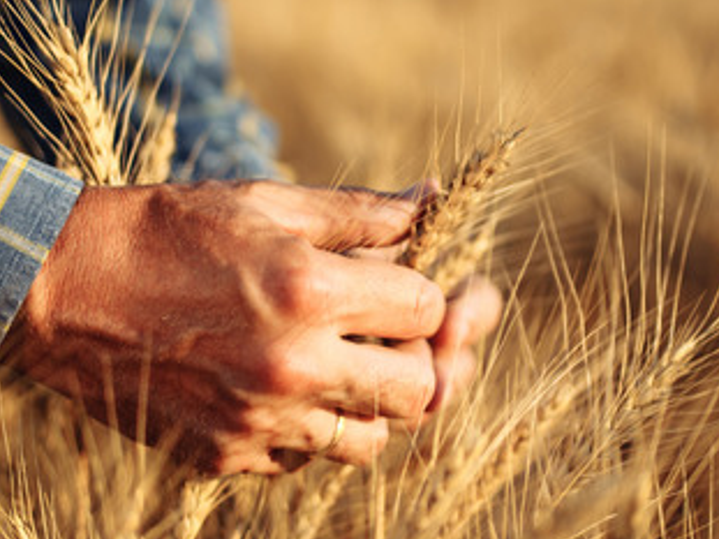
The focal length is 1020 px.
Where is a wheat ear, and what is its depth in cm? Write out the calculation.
Location: (456, 204)
Edges: (408, 264), (516, 130)
Apparent size = sqrt((516 - 408)^2 + (264 - 130)^2) = 172 px
Physical size: about 4.9 cm
Distance from the camera = focal length * physical size / apparent size = 1020 * 4.9 / 172 = 29.1 cm
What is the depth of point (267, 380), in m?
0.274
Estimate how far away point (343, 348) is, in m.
0.277
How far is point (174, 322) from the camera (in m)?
0.277
